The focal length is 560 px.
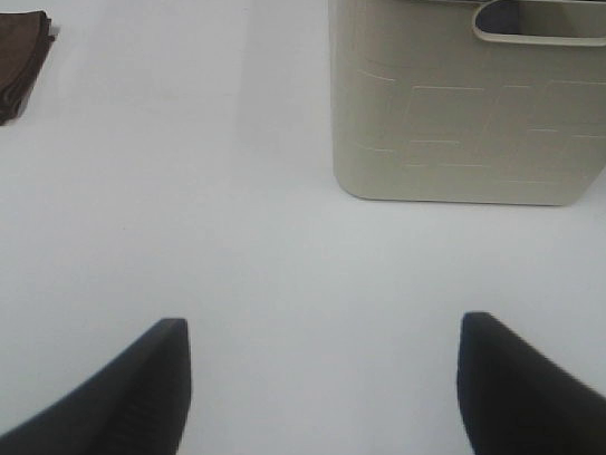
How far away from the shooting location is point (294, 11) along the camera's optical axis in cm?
63.3

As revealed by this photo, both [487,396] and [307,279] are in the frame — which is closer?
[487,396]

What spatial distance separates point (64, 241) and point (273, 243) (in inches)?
6.17

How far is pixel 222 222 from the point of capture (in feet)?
1.47

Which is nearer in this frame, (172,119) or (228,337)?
(228,337)

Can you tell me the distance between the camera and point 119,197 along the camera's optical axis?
0.46 meters

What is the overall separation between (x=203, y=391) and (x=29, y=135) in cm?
28.6

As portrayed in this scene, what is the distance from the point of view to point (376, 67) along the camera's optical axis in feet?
1.14

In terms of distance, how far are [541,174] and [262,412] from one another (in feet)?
0.89

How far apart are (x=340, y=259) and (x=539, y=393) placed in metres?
0.34

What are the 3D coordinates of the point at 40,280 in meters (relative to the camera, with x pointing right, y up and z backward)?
(-0.186, -0.037, -0.409)

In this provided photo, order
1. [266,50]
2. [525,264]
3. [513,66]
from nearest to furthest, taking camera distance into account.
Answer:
[513,66] → [525,264] → [266,50]

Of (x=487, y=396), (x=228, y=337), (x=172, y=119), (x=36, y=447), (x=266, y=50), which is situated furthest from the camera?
(x=266, y=50)

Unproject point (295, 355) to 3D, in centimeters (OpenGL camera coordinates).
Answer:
(-0.5, -8.6, -38.2)

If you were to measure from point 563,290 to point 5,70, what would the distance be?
51.5 centimetres

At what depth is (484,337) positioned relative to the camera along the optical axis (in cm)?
10.5

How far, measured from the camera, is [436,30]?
31.6 cm

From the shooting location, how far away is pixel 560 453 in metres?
0.08

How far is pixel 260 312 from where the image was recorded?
0.40m

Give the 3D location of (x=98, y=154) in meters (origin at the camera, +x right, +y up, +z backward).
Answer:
(-0.175, 0.063, -0.485)

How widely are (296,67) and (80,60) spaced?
0.698 ft

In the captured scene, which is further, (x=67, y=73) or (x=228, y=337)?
(x=67, y=73)

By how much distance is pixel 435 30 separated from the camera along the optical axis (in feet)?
1.04
